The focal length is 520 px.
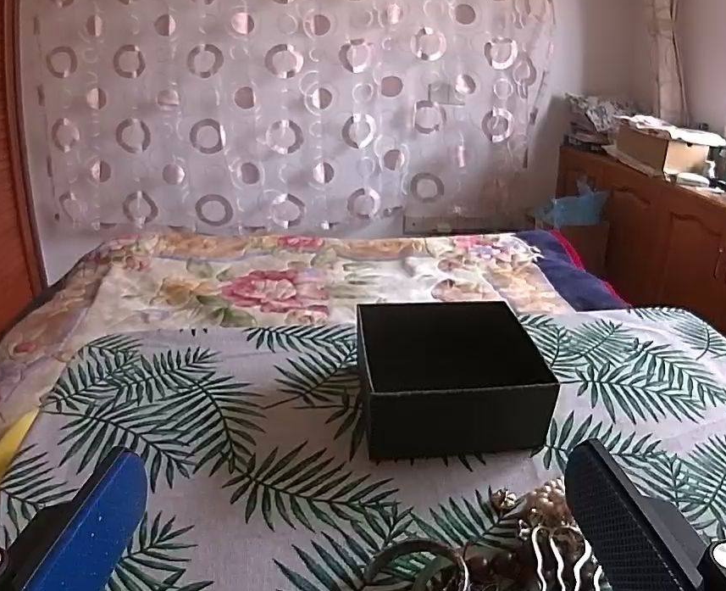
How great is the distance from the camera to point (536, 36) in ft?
6.709

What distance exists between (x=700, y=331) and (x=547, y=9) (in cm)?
205.9

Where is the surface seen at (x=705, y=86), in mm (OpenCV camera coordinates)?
(1453, -887, 1733)

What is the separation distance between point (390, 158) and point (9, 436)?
1903mm

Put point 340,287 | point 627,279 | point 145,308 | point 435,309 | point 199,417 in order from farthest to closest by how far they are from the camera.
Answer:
1. point 627,279
2. point 340,287
3. point 145,308
4. point 435,309
5. point 199,417

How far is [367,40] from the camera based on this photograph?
1.982 m

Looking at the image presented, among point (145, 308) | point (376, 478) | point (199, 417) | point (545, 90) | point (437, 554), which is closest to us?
point (437, 554)

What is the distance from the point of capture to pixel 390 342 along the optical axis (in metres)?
0.434

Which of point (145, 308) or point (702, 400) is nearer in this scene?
point (702, 400)

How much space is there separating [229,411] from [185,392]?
0.163 ft

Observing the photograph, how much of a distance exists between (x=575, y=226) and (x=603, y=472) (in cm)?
202.4

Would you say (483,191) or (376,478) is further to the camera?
(483,191)

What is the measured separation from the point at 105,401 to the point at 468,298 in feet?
3.251

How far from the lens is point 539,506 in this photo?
0.886 feet

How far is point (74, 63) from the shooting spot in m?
1.800

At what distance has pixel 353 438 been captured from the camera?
1.180 feet

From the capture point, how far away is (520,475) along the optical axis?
32.4 centimetres

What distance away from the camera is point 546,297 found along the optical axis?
1.269 metres

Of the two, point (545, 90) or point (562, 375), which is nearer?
point (562, 375)

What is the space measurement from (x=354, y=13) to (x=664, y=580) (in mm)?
2222

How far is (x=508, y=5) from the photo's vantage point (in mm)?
1972

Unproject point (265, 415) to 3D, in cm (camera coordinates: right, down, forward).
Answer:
(-7.3, 9.0, 38.2)

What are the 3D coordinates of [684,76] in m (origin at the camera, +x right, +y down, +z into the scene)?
(1.423, -0.968, 1.834)
